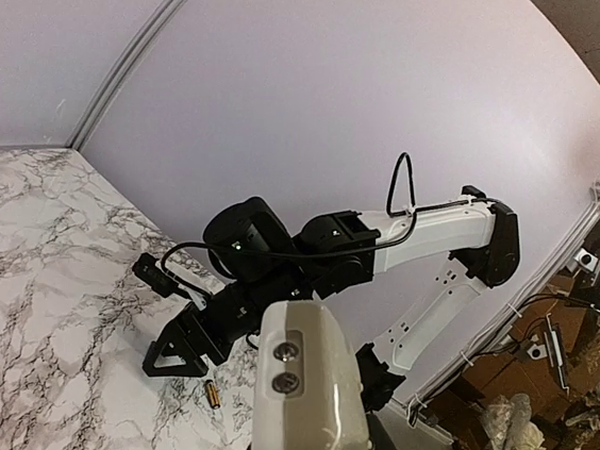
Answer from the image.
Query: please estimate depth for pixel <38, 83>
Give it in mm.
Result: 499 millimeters, roughly.
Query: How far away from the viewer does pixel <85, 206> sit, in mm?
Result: It's about 559 millimeters away.
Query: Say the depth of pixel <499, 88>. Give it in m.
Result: Around 0.644 meters.
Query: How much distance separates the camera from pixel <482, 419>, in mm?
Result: Roughly 1633 millimeters from the viewpoint.
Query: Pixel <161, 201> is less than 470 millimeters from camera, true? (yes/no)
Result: no
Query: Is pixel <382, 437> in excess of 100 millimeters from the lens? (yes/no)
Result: no
